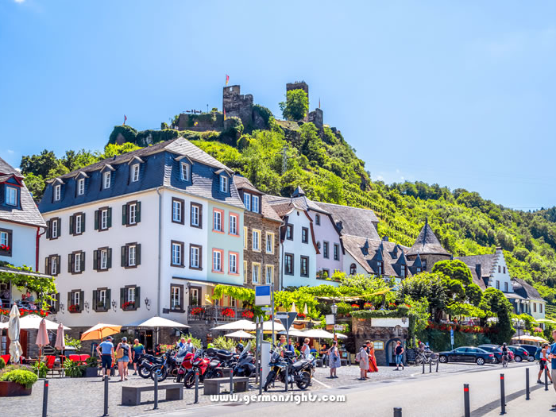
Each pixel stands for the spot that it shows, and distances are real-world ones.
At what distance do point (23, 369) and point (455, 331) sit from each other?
3950 cm

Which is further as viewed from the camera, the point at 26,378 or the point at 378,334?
the point at 378,334

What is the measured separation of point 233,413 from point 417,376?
56.6ft

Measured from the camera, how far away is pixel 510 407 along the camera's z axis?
1712 centimetres

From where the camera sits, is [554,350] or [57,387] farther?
[57,387]

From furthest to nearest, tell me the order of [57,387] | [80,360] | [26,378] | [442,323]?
[442,323] > [80,360] > [57,387] > [26,378]

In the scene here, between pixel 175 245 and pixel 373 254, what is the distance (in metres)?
31.2

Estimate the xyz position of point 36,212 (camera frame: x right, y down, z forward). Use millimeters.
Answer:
(-12468, 205, 36875)

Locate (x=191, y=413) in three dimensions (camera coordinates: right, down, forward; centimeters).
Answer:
(-205, 483, 1687)

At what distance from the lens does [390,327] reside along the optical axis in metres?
43.1

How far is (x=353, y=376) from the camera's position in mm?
30719

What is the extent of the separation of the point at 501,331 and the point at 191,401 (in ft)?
150

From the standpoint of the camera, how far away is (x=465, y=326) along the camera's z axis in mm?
55094

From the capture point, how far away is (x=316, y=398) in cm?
2009

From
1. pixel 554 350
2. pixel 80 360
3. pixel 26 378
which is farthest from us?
pixel 80 360

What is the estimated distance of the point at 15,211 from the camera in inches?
1400

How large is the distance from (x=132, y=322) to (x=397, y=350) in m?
14.7

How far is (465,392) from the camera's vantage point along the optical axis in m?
13.0

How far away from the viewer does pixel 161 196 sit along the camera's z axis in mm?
40375

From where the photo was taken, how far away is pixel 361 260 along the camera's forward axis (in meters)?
64.6

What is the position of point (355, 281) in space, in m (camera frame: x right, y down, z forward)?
(5.76, 5.43, 53.19)

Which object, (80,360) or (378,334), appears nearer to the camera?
(80,360)

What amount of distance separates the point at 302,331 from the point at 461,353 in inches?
547
